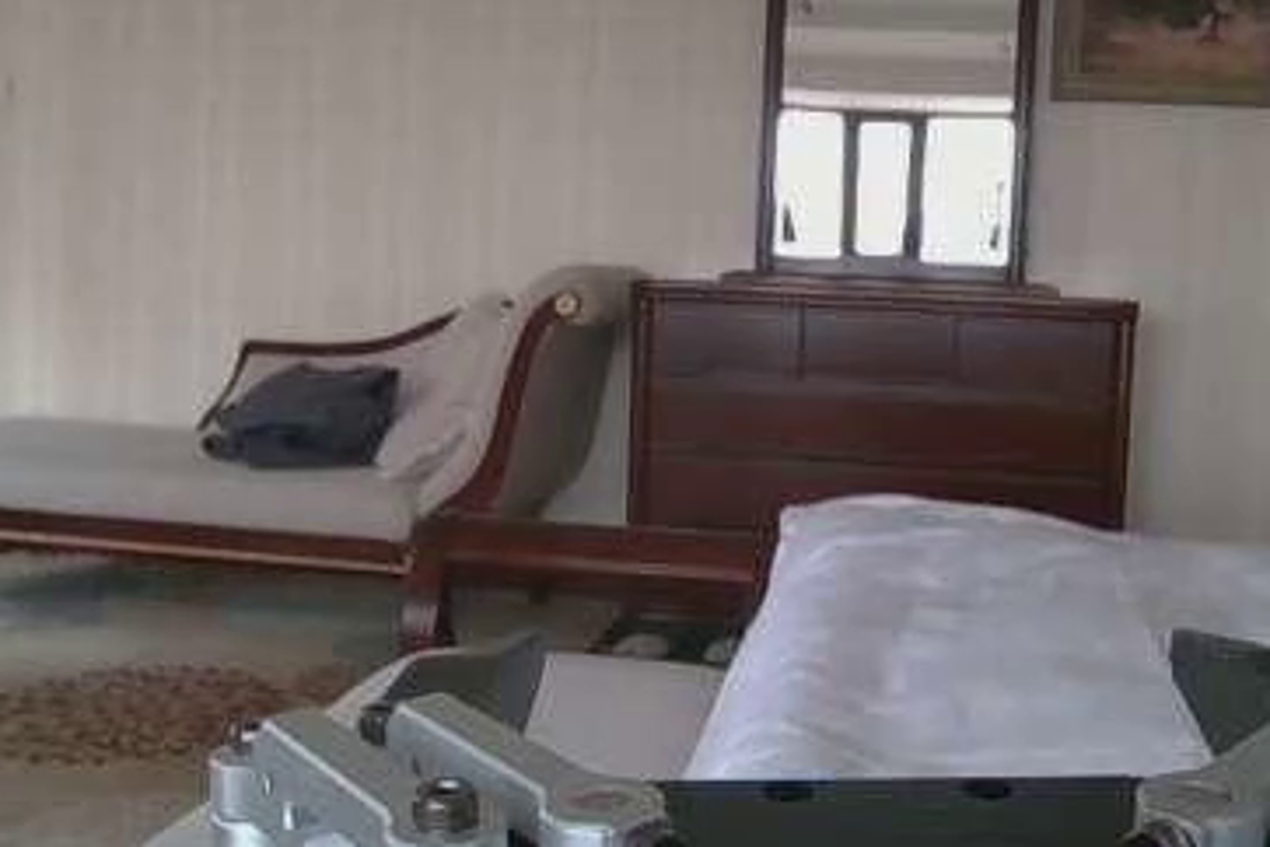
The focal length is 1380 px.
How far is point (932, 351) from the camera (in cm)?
318.6
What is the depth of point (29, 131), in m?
3.91
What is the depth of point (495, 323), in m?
3.51
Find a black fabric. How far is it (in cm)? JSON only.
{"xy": [309, 414], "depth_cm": 327.2}
